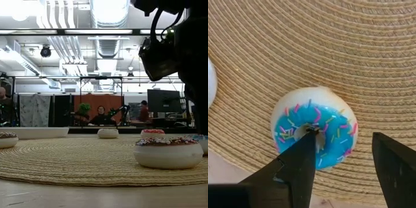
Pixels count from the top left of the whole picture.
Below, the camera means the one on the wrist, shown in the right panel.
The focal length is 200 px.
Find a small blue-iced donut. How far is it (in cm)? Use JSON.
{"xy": [330, 141], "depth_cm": 10.3}
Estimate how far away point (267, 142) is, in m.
0.128
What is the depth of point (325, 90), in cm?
10.6
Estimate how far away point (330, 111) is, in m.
0.100
